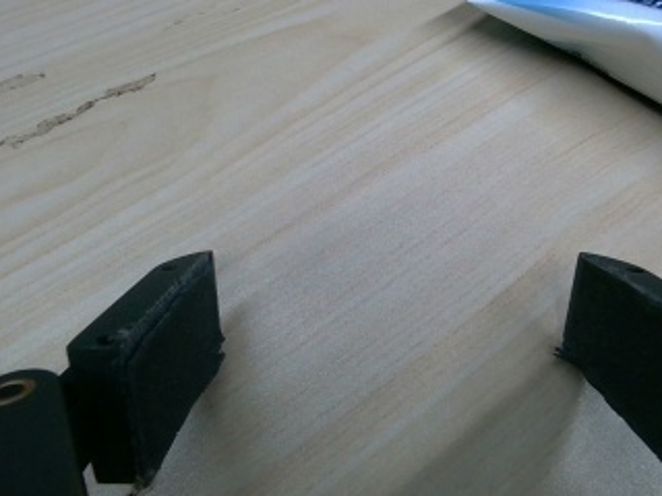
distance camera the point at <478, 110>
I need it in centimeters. 13.7 cm
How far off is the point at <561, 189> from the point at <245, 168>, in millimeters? 90 mm
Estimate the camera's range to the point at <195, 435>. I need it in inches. 3.8 in
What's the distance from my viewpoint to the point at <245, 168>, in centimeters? 13.1 cm
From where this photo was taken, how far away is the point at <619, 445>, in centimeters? 9.1 cm
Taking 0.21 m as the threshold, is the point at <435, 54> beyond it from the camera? no
